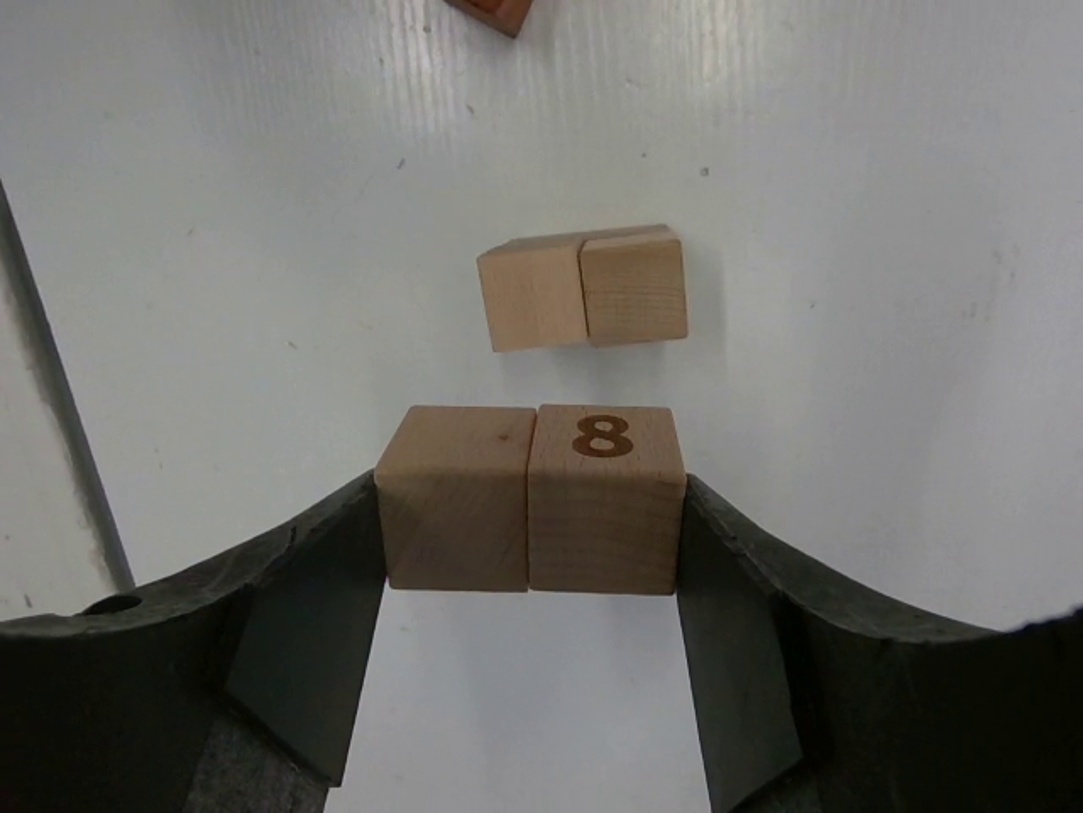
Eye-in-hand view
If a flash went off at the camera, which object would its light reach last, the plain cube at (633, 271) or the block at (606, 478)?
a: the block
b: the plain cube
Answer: b
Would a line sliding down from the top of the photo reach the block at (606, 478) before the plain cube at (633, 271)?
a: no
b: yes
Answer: a
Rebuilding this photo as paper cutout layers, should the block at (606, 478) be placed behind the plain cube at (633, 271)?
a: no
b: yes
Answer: a
